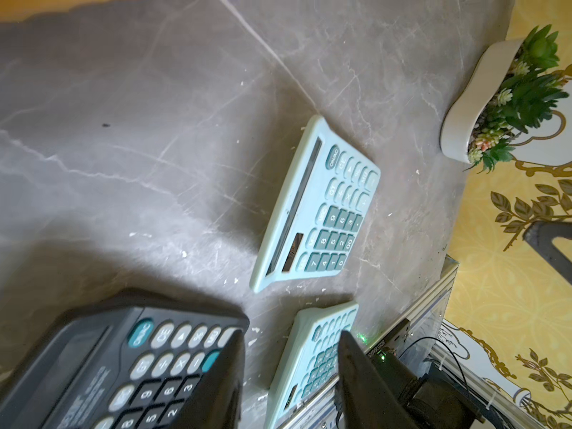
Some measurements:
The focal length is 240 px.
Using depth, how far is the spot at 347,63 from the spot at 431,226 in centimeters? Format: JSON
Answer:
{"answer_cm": 32.7}
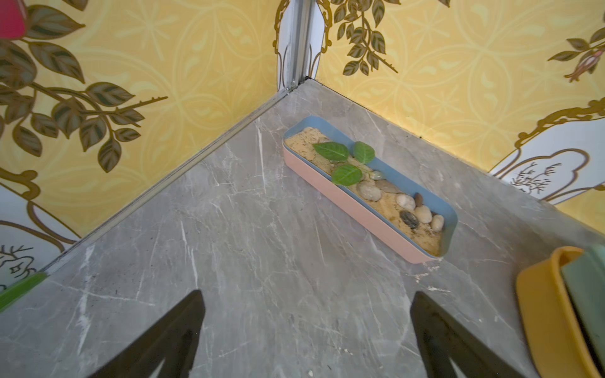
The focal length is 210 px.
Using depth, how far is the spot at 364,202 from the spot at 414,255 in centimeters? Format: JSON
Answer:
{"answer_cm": 8.6}
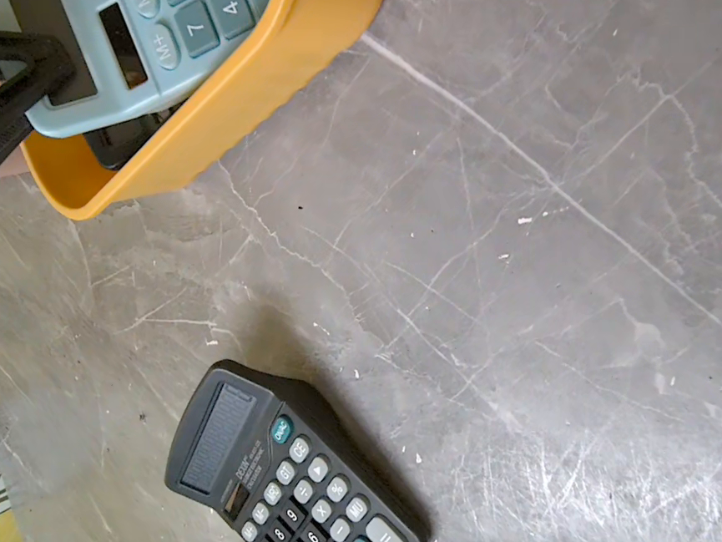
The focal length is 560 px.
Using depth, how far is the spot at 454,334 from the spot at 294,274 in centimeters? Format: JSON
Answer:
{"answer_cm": 10.8}
